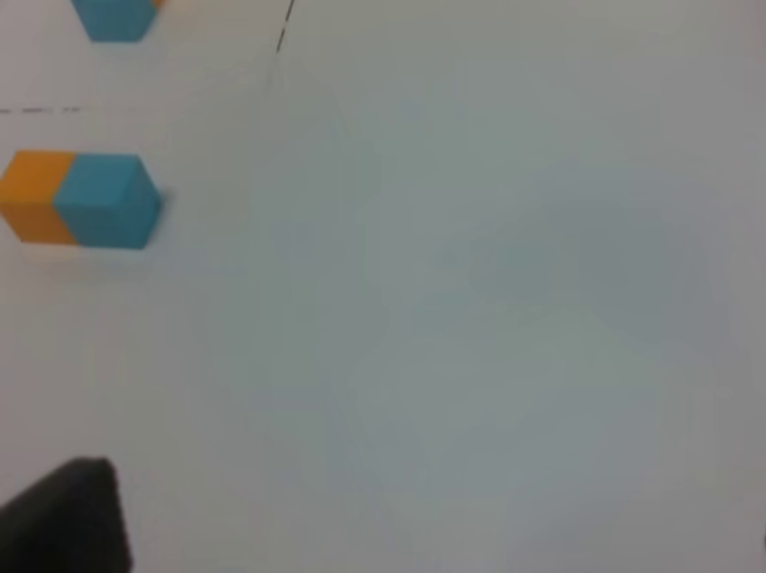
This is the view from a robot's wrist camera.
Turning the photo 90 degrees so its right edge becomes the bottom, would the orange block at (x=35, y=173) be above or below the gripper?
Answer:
Above.
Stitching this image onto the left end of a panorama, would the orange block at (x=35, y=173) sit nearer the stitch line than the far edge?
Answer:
No.
